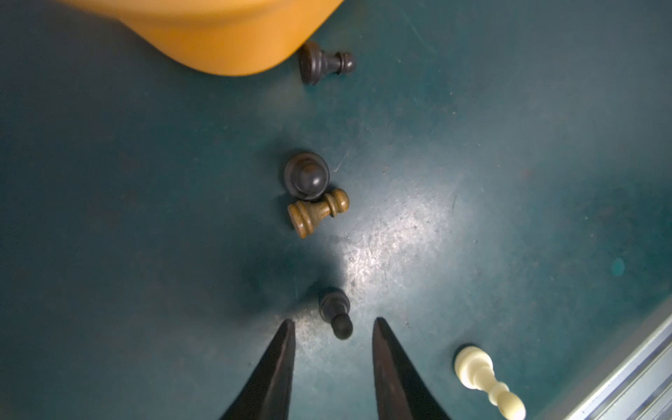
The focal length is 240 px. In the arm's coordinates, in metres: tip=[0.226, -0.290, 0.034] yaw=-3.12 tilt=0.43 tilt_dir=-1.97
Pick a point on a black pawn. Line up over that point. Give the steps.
Black pawn: pixel (334, 302)
Spot straight below the gripper: (331, 329)
Offset right in the picture ≈ 0.003 m
Offset up in the picture ≈ 0.006 m
Picture right, in the arm's axes = (cos(yaw), sin(yaw)) = (cos(-3.12), sin(-3.12)) = (-1.000, -0.022)
Picture up, in the arm's axes = (-sin(yaw), cos(yaw)) = (0.022, -1.000)
Move = offset right × picture right + offset up × picture up = 0.003 × (-1.000, -0.022) + 0.006 × (0.022, -1.000) = (-0.003, -0.006) m
Goal = tip + move = (0.226, -0.290) + (-0.003, -0.006) = (0.223, -0.296) m
Length of the move = √((-0.003)² + (-0.006)²) = 0.007 m
Lined up to begin with (within 0.02 m)? 0.007 < 0.02, so yes
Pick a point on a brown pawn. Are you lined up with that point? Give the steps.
Brown pawn: pixel (306, 213)
Spot straight below the gripper: (331, 329)
Offset right in the picture ≈ -0.010 m
Offset up in the picture ≈ 0.047 m
Picture right, in the arm's axes = (cos(yaw), sin(yaw)) = (cos(-3.12), sin(-3.12)) = (-1.000, -0.022)
Picture up, in the arm's axes = (-sin(yaw), cos(yaw)) = (0.022, -1.000)
Move = offset right × picture right + offset up × picture up = -0.010 × (-1.000, -0.022) + 0.047 × (0.022, -1.000) = (0.011, -0.047) m
Goal = tip + move = (0.226, -0.290) + (0.011, -0.047) = (0.237, -0.337) m
Length of the move = √(0.011² + (-0.047)²) = 0.048 m
Lined up (within 0.02 m)? 0.048 ≥ 0.02, so no
